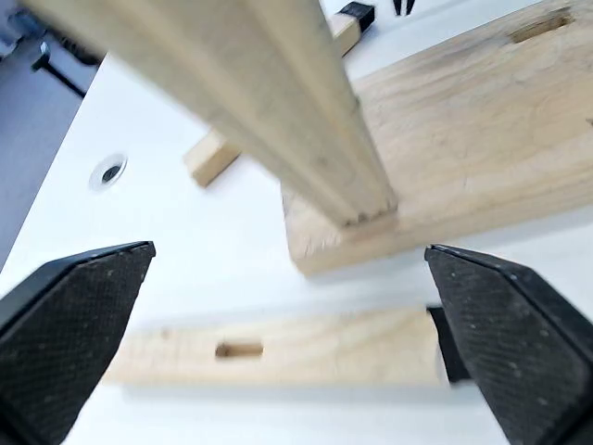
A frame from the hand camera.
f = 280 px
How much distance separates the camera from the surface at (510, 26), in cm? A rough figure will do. 18
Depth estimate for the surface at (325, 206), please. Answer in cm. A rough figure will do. 14
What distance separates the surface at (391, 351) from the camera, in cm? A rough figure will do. 13
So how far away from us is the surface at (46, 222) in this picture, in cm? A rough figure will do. 33
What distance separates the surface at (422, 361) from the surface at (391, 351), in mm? 13
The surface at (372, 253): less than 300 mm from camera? Yes.
